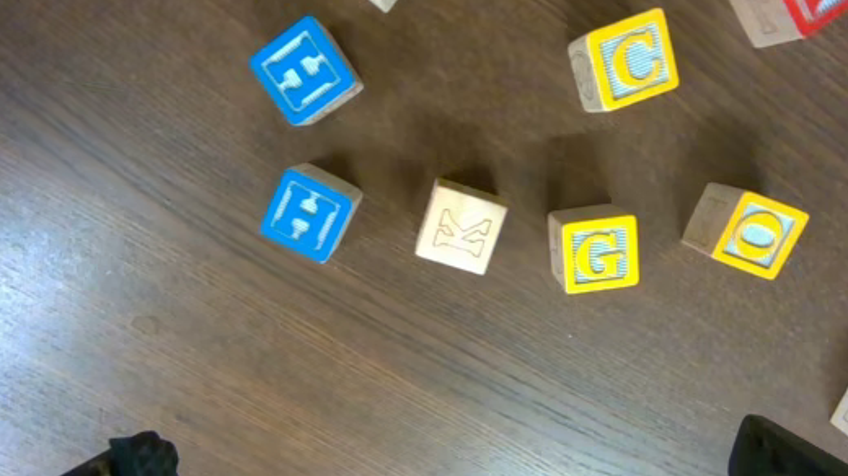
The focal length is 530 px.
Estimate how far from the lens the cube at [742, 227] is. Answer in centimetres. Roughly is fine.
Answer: 22 cm
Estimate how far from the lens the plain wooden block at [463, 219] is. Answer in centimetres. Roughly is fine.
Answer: 21 cm
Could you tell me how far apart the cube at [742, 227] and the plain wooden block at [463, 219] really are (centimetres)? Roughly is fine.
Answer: 11 cm
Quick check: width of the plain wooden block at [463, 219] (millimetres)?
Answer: 31 mm
